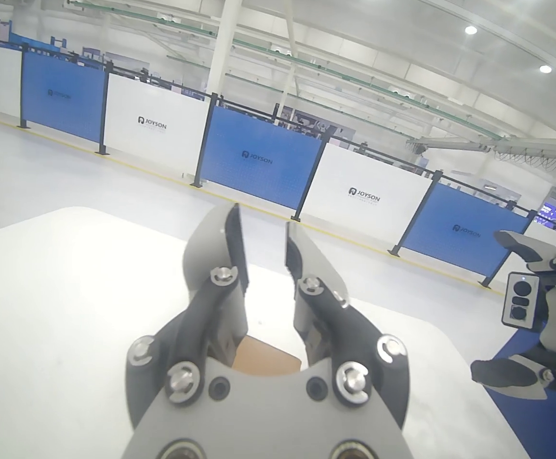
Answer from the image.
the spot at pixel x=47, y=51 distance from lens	2.67 m
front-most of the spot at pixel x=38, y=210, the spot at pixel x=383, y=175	the spot at pixel x=38, y=210
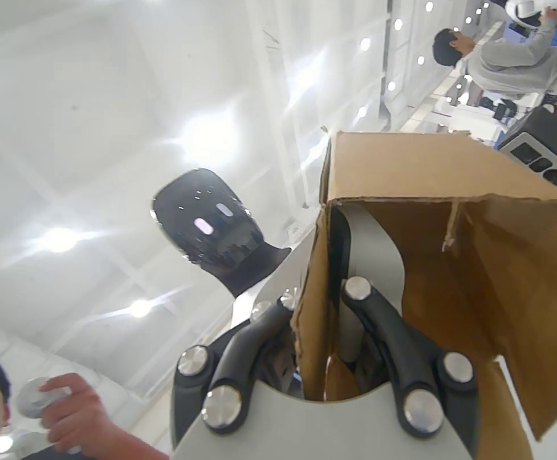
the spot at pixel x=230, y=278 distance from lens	0.54 m
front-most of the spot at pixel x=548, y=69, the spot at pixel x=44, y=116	the spot at pixel x=548, y=69
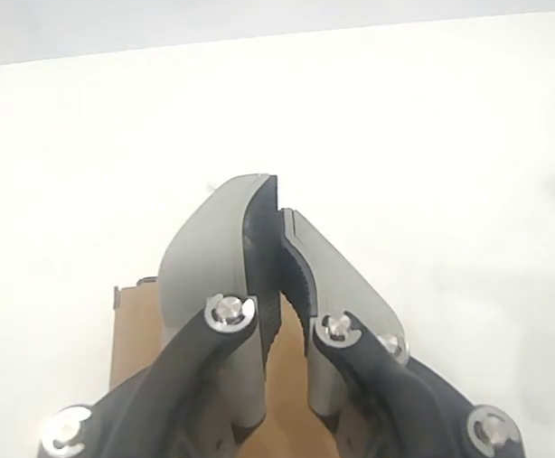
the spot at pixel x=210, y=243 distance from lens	0.10 m
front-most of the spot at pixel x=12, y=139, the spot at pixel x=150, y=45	the spot at pixel x=12, y=139
